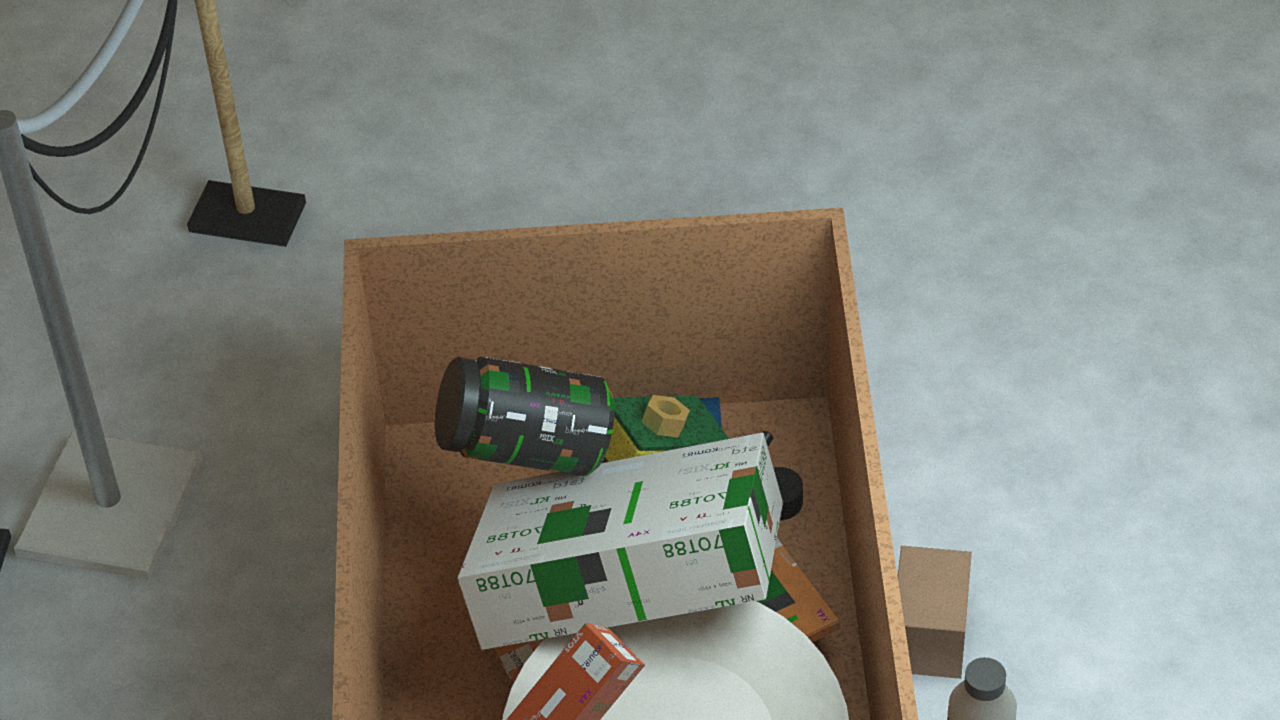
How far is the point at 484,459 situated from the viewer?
6.933 feet

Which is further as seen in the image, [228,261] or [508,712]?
[228,261]

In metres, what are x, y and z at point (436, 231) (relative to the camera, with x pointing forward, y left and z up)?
(2.528, 0.186, 0.117)

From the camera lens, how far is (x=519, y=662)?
7.120 ft

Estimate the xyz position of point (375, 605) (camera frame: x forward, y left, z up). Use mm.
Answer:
(2165, 207, -192)

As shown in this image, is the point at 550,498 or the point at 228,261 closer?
the point at 550,498

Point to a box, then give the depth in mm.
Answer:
(624, 542), 2024 mm

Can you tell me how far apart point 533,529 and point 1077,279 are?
2.066ft

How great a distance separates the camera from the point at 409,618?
7.316ft

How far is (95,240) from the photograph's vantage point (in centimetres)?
253.6

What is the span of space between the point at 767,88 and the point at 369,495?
0.680 meters

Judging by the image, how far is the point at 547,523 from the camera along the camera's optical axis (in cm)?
209.0

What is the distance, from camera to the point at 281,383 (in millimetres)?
2409

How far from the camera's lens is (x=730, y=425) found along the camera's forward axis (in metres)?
2.354

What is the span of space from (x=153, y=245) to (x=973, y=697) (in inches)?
36.35

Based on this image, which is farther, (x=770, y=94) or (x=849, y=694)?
(x=770, y=94)

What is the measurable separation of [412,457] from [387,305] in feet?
0.503

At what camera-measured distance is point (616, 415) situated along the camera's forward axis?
221.9 cm
